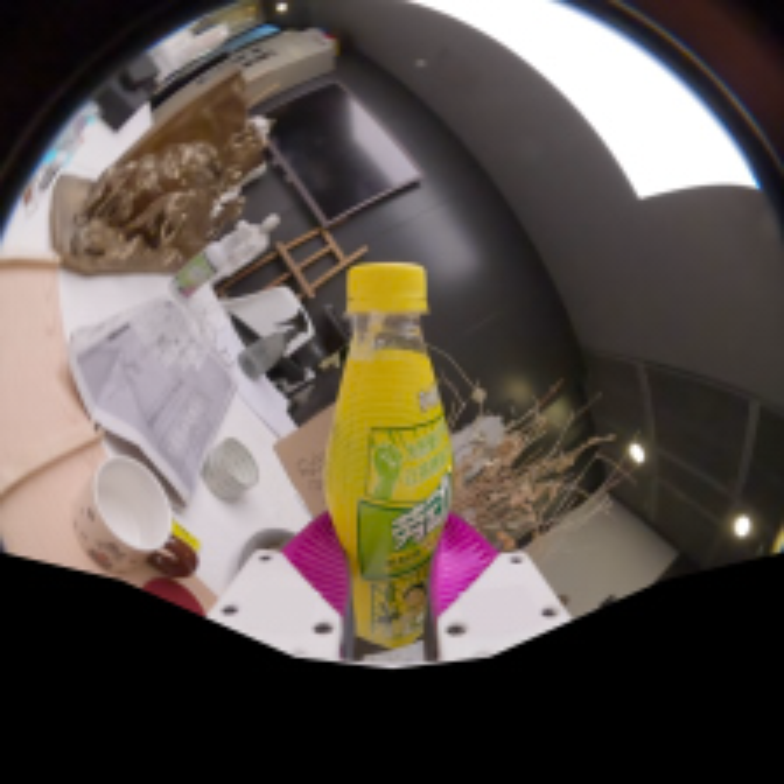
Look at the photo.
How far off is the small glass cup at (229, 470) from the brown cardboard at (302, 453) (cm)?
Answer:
26.5 cm
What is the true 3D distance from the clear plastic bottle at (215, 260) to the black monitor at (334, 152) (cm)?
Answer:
212.4 cm
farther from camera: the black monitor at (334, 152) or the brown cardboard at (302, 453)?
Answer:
The black monitor
